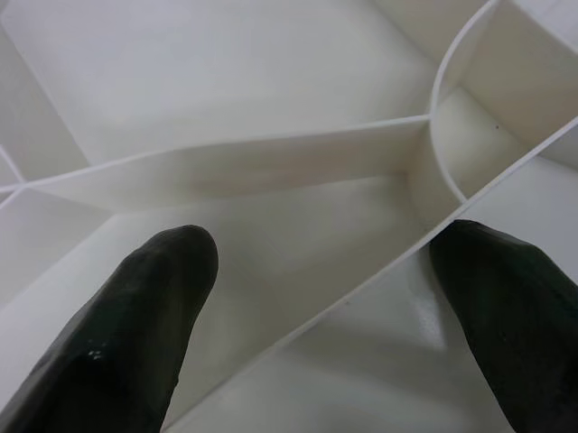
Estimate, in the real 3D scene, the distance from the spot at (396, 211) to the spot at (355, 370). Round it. The distance is about 5 centimeters.
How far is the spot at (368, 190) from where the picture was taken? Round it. 11 centimeters, roughly.
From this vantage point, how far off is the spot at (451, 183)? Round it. Roughly 8 centimeters.
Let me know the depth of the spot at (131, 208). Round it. The spot at (131, 208) sits about 12 centimeters away.
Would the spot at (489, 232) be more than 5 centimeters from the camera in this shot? Yes
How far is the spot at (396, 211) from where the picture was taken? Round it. I'd say 11 centimeters.
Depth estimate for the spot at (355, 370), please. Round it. Approximately 9 centimeters.
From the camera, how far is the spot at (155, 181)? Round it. Around 10 centimeters.
